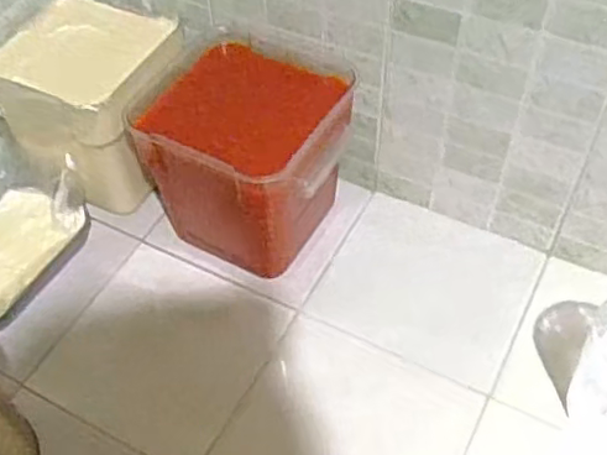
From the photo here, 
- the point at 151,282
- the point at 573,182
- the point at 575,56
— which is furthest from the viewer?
the point at 151,282

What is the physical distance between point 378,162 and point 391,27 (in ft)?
0.574

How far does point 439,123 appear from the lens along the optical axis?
0.738 metres

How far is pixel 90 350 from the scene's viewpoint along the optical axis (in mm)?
731

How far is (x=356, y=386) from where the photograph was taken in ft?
2.308

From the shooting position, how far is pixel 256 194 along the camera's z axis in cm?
65.1

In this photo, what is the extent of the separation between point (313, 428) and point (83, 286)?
0.295 meters

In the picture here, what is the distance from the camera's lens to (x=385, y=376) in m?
0.711

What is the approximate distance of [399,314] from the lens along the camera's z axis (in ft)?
2.456

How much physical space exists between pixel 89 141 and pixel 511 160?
0.418 metres

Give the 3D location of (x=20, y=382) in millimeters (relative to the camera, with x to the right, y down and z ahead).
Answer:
(-271, 148, 694)

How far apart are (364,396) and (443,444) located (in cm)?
8.3

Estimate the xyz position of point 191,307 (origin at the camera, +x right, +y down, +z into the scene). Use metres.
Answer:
(-0.117, 0.083, 0.765)

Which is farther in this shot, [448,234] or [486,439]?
[448,234]

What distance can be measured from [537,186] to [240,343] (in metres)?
0.331

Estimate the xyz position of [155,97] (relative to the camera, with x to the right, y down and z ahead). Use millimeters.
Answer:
(-147, -129, 724)

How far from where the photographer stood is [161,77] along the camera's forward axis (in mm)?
725

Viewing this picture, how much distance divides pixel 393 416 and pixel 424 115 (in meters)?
0.294

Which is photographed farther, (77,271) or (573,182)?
(77,271)

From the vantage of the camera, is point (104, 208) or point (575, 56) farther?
point (104, 208)

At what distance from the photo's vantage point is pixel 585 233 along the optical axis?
2.456 ft

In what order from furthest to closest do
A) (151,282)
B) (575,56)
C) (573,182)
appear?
(151,282) > (573,182) > (575,56)

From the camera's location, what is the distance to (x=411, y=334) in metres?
0.736
